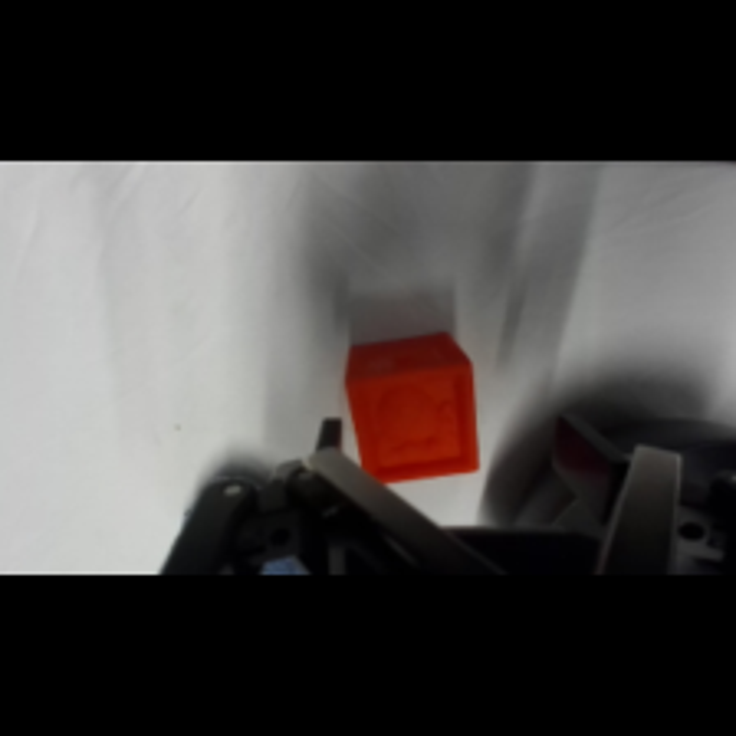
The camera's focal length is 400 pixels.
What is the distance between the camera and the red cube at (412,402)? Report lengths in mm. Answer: about 179 millimetres
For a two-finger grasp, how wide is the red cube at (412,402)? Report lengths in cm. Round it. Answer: about 5 centimetres
